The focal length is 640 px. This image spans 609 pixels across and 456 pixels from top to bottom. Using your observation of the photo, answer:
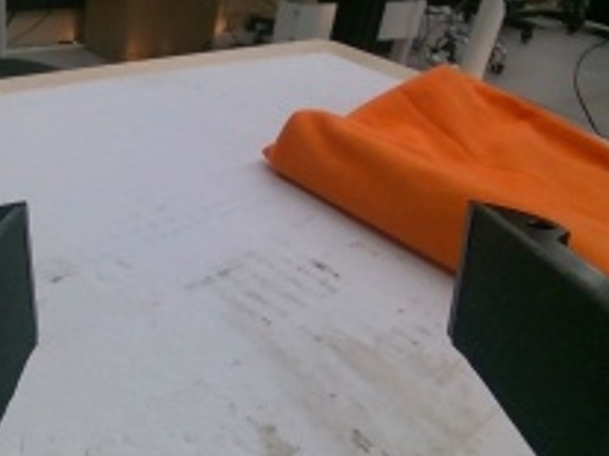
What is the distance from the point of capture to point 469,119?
449 millimetres

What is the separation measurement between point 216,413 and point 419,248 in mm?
156

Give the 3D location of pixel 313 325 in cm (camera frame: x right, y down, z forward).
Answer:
(0.3, 4.1, 27.1)

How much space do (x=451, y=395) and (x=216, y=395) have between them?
90mm

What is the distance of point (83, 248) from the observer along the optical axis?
28.2 cm

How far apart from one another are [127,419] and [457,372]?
132 millimetres

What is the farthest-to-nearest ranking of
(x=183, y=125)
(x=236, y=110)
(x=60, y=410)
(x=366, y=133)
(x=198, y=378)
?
(x=236, y=110) → (x=183, y=125) → (x=366, y=133) → (x=198, y=378) → (x=60, y=410)

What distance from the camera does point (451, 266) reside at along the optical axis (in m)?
0.327

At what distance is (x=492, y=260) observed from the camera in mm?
104

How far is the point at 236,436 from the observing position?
8.28 inches

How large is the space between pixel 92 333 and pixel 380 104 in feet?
0.876

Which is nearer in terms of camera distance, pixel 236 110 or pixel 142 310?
pixel 142 310

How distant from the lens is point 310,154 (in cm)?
36.3

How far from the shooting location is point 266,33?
3075 millimetres

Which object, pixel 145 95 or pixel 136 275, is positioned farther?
pixel 145 95

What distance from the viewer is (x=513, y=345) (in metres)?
0.099

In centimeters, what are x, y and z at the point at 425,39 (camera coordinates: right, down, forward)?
(58.9, -95.3, 340.9)

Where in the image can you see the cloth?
(507, 163)
